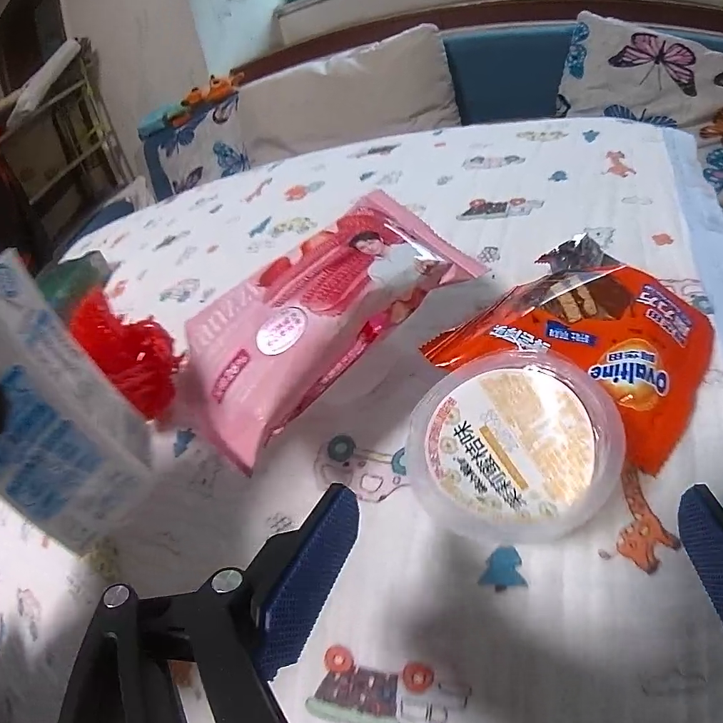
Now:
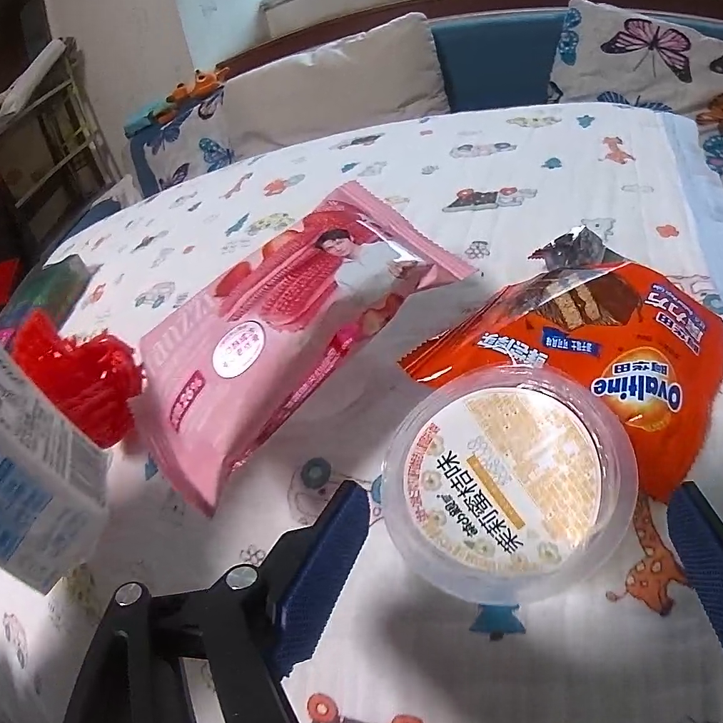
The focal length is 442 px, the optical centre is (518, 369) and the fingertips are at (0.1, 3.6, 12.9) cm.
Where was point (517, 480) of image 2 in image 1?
[523, 447]
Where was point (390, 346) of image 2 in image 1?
[412, 337]
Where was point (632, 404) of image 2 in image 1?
[623, 386]
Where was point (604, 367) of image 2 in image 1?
[600, 355]
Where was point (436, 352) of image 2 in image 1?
[452, 341]
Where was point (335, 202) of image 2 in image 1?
[364, 208]
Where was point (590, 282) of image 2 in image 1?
[589, 283]
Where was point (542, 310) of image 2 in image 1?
[546, 306]
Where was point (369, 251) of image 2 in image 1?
[397, 251]
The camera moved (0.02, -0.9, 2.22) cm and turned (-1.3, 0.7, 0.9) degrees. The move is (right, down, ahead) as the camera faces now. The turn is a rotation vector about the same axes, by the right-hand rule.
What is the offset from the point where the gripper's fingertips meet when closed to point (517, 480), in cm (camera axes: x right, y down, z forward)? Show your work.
Same point in image 1: (523, 447)
Lens distortion: small
With the camera's turn undone = (523, 447) rotated by (1.3, -0.7, -0.9) degrees = (519, 437)
Shift in y = 437 - 480 = -43 px
Pixels from centre = 437 - 369 = 68 px
Depth = (focal length * move down - pixels from centre * move ahead) / shift = (442 * (-0.9) - 68 * 2.22) / (-43) = (-397.8 - 150.96) / (-43) = -548.76 / (-43) = 12.8 cm
Right of the camera = (x - centre x) * depth / focal length = (517 - 518) * 12.8 / 442 = 0.0 cm
Down from the camera = (y - centre y) * depth / focal length = (480 - 369) * 12.8 / 442 = 3.2 cm
From the fingertips = (right, down, depth) - fingertips = (0.0, 3.2, 12.8) - (0.1, 3.6, 12.9) = (-0.1, -0.4, -0.1) cm
Would the fingertips close on that exact spot? yes
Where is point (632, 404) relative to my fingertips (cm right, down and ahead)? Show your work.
Same point in image 1: (623, 386)
Lens distortion: small
With the camera's turn undone = (623, 386) rotated by (1.3, -0.7, -0.9) degrees = (617, 374)
Shift in y = 374 - 404 = -30 px
Pixels from centre = 374 - 369 = 5 px
Depth = (focal length * move down - pixels from centre * move ahead) / shift = (442 * (-0.9) - 5 * 2.22) / (-30) = (-397.8 - 11.1) / (-30) = -408.9 / (-30) = 13.6 cm
Right of the camera = (x - centre x) * depth / focal length = (632 - 518) * 13.6 / 442 = 3.5 cm
Down from the camera = (y - centre y) * depth / focal length = (404 - 369) * 13.6 / 442 = 1.1 cm
From the fingertips = (right, down, depth) - fingertips = (3.5, 1.1, 13.6) - (0.1, 3.6, 12.9) = (3.4, -2.5, 0.7) cm
Would the fingertips close on that exact spot? no
